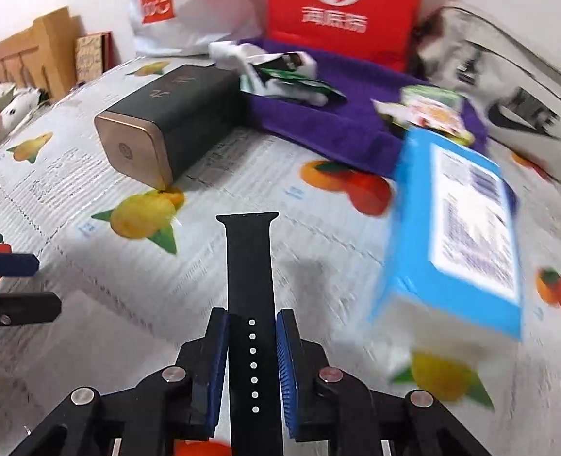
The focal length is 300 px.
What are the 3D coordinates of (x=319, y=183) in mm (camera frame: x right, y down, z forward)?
(33, -38, 251)

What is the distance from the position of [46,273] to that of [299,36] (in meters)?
0.467

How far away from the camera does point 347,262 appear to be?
0.666 ft

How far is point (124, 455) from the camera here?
0.043 m

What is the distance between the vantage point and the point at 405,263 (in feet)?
0.447

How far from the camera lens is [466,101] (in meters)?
0.332

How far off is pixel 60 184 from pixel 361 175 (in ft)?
0.953

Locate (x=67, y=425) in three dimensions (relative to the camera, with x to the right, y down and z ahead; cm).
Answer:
(-4.9, 4.6, 4.5)

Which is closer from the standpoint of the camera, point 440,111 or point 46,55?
point 440,111

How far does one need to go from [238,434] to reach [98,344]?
11.1 cm

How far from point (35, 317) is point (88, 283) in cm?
5.6

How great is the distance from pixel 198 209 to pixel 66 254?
0.113m

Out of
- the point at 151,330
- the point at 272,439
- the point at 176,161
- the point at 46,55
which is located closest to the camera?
the point at 272,439

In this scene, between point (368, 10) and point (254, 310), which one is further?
point (368, 10)

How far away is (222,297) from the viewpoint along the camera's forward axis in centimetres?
17.9

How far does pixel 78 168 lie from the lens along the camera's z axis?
9.99 inches

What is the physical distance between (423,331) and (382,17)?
40.7 cm

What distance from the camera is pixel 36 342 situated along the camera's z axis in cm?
14.1

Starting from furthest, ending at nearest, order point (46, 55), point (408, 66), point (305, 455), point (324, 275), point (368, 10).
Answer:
point (46, 55) > point (408, 66) > point (368, 10) > point (324, 275) > point (305, 455)

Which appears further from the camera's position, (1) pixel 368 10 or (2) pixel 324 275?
(1) pixel 368 10

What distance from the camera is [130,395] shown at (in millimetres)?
66

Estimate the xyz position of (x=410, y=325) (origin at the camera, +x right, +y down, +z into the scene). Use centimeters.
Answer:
(7.0, 5.1, 14.2)

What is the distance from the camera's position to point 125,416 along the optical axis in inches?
2.29
